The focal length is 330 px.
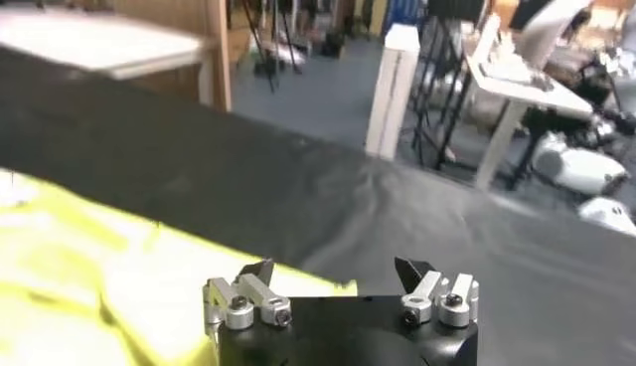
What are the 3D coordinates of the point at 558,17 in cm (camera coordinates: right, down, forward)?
(134.1, -95.4, 181.0)

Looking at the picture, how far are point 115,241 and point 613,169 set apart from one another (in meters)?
2.87

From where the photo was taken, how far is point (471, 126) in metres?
3.20

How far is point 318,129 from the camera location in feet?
8.75

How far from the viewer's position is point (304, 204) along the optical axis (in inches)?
17.08

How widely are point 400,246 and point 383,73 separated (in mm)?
856

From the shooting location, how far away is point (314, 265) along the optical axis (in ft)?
1.14

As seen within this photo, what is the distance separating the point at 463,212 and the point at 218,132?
419 mm

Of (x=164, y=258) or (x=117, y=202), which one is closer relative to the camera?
(x=164, y=258)

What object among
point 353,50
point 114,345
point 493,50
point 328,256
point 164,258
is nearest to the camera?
point 114,345

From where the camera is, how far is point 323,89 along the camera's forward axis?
3.62 metres

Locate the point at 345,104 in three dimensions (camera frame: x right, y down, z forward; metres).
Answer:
(0.260, -0.833, 3.275)

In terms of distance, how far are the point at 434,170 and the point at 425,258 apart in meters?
2.00

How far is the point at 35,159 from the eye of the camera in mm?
437

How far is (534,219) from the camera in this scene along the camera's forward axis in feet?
1.55

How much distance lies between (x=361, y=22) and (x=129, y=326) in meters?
7.62

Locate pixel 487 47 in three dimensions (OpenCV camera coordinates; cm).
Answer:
(81.0, -67.8, 156.1)

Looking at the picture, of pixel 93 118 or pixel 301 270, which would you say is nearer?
pixel 301 270

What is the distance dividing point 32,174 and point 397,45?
101.0 centimetres

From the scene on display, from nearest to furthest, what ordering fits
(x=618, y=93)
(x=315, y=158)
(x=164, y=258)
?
(x=164, y=258) → (x=315, y=158) → (x=618, y=93)

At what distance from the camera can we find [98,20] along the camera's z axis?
1.26 meters

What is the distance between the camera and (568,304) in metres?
0.34

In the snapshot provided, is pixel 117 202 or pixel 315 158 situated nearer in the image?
pixel 117 202
